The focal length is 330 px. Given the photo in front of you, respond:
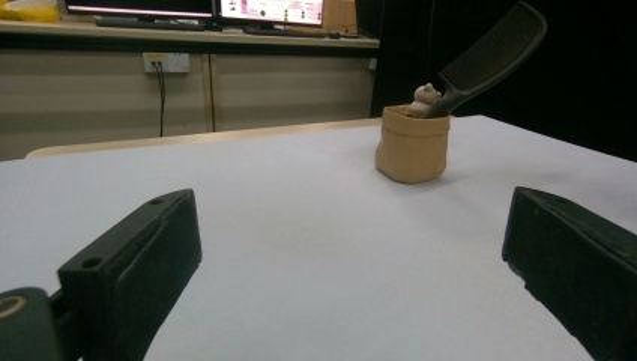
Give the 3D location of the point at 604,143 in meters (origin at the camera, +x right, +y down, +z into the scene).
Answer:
(0.730, -0.096, 0.826)

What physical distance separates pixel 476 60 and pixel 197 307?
37.1cm

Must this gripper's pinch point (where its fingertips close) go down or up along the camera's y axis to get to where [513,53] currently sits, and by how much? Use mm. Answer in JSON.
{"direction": "up", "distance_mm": 141}

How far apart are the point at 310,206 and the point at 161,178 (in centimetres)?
16.4

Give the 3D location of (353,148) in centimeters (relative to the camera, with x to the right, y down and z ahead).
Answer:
(5.0, -4.7, 46.6)

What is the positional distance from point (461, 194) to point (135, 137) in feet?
4.588

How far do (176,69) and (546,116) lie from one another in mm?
1336

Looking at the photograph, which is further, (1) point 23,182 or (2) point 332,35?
(2) point 332,35

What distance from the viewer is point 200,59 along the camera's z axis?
1.368m

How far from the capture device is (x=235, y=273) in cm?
23.0

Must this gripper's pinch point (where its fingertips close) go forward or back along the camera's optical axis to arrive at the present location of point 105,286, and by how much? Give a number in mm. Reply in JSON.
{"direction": "back", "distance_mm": 59}

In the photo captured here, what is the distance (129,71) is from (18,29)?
12.64 inches

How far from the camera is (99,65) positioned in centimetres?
120.9

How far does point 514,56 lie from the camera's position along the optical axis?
13.27 inches

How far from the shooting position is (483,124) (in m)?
0.634

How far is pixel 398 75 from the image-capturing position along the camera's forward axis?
1.489 meters

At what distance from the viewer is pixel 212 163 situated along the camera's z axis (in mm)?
388

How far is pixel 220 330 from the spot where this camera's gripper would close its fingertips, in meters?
0.127

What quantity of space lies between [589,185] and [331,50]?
1236mm

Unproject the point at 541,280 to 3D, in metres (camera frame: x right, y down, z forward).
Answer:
(0.054, 0.024, 0.079)

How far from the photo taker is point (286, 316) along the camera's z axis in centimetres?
20.0

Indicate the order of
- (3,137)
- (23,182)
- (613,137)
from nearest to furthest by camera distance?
(23,182)
(613,137)
(3,137)

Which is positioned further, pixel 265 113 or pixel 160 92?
pixel 265 113

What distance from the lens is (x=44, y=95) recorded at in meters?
1.169

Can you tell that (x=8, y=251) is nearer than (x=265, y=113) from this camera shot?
Yes

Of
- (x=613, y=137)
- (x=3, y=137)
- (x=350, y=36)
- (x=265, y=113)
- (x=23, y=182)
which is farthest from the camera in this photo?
(x=350, y=36)

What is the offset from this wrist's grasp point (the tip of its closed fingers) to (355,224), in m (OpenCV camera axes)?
(0.023, 0.032, 0.181)
